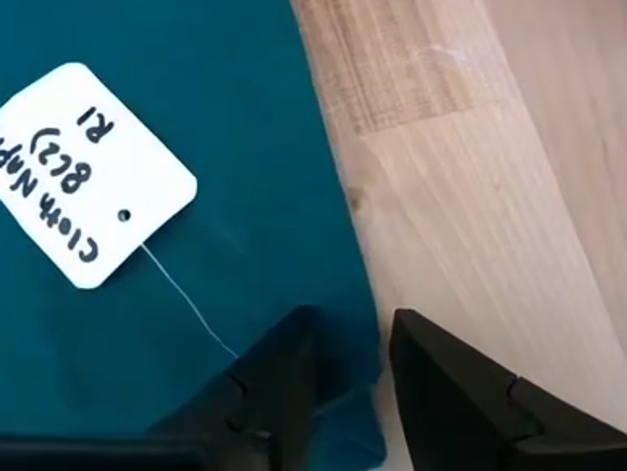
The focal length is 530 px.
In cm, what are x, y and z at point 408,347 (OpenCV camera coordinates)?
(1.7, 2.0, 9.2)

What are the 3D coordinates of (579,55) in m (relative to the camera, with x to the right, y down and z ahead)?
(0.053, -0.036, 0.106)

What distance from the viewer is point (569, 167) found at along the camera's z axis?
0.336ft

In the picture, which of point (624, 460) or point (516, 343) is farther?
point (516, 343)

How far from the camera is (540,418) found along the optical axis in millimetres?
63

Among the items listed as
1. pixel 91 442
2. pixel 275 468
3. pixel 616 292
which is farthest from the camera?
pixel 616 292

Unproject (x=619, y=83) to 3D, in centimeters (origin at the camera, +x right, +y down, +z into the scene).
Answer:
(6.1, -3.0, 10.4)

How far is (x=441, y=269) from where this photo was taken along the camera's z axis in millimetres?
103

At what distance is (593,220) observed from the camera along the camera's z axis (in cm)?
10.0

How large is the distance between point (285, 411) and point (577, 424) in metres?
0.036

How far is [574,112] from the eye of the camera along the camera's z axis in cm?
10.4

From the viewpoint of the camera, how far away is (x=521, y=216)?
0.102 metres

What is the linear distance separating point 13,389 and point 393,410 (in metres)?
0.086

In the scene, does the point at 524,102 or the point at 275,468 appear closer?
the point at 275,468

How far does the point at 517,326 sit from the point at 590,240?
2.1 centimetres

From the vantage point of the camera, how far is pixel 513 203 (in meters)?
0.103

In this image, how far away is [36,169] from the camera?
0.121m

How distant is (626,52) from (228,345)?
0.333 ft

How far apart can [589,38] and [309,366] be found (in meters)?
0.086

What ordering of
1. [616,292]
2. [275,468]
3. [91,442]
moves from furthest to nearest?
[616,292] > [275,468] > [91,442]

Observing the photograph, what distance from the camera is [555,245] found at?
10.0 centimetres

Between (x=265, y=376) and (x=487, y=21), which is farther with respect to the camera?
(x=487, y=21)

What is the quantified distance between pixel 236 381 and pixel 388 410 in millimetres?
48
